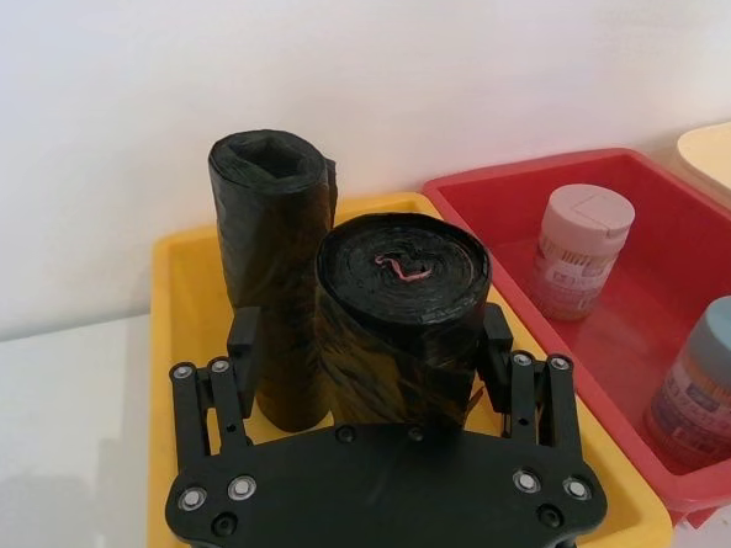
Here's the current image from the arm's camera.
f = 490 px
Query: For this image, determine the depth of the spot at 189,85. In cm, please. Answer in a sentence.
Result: I'd estimate 25.7 cm.
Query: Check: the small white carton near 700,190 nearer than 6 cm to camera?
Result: The camera can't see the small white carton from here.
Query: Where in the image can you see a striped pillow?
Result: The camera can't see the striped pillow from here.
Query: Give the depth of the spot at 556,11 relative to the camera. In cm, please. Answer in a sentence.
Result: It's roughly 31.3 cm from the lens.
